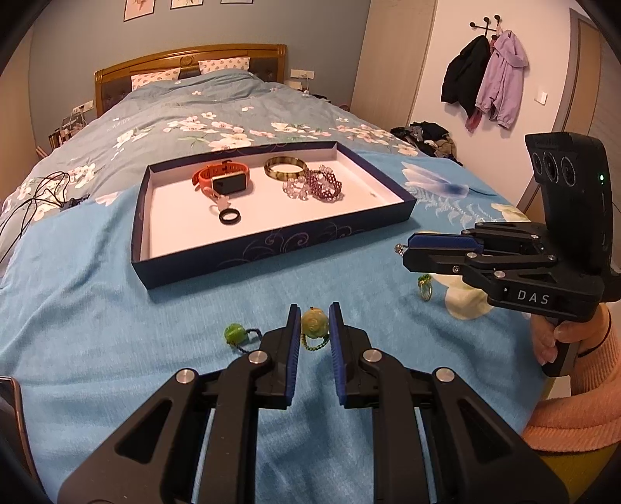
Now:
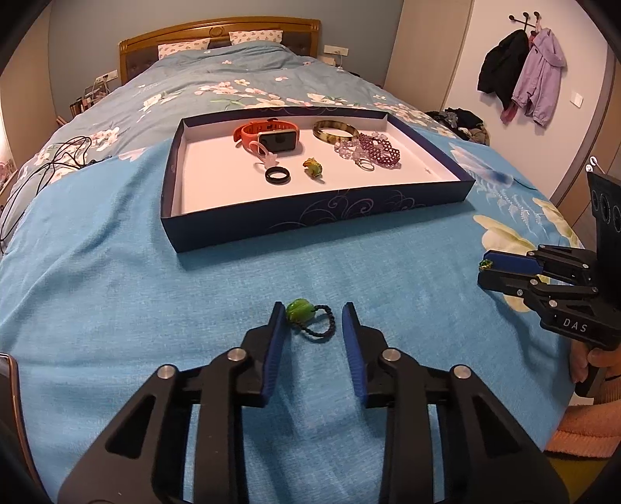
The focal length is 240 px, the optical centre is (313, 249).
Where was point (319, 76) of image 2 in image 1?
[284, 102]
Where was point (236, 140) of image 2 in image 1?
[194, 184]
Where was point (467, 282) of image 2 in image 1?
[403, 298]
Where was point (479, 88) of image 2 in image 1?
[443, 99]
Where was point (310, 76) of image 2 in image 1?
[275, 103]
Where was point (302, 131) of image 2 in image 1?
[253, 170]
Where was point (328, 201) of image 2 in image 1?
[265, 239]
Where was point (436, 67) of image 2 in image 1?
[400, 82]
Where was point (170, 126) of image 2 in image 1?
[141, 167]
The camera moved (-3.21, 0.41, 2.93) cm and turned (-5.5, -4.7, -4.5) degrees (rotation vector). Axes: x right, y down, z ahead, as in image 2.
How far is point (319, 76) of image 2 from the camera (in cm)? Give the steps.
Same point in image 1: (284, 102)
Lens distortion: too large to triangulate
Estimated depth ≈ 102.2 cm
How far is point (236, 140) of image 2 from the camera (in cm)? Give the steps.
Same point in image 1: (194, 184)
Lens distortion: too large to triangulate
Estimated depth ≈ 23.9 cm
